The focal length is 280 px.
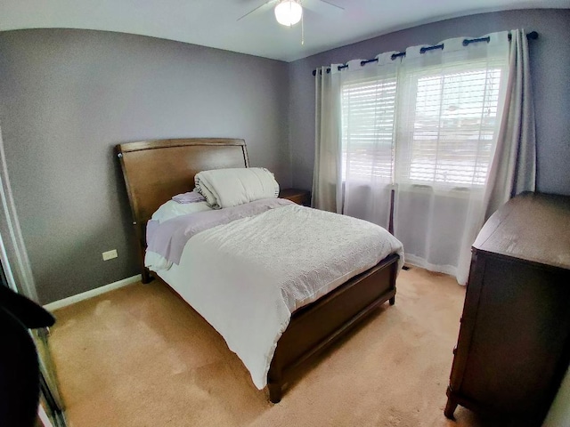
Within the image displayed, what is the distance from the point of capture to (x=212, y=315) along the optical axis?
5.76 feet

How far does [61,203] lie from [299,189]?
265 cm

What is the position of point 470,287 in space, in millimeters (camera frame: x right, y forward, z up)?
(796, 1188, -319)

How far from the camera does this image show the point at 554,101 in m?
2.07

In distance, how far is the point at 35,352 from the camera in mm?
518

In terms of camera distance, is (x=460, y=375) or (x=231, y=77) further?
(x=231, y=77)

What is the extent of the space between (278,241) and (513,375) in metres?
1.36

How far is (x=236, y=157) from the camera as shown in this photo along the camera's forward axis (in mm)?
3316

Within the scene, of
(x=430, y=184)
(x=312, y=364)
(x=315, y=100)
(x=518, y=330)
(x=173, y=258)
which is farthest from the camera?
(x=315, y=100)

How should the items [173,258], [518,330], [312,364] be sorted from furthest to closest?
[173,258], [312,364], [518,330]

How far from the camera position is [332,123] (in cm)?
333

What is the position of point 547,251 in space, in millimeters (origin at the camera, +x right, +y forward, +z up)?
(1046, 1104, -151)

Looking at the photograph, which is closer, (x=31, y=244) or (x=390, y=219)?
(x=31, y=244)

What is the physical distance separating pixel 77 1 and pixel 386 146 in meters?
2.80

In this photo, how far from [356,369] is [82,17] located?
10.3ft

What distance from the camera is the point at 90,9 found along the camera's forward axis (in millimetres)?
1968

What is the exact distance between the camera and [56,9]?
6.20ft

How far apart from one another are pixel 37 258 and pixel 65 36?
71.5 inches

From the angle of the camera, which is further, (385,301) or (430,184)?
(430,184)

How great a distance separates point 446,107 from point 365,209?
1324 millimetres

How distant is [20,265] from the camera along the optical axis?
5.99 ft

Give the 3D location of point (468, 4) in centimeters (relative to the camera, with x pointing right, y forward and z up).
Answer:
(140, 212, 160)

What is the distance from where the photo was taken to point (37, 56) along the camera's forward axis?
2.13 m
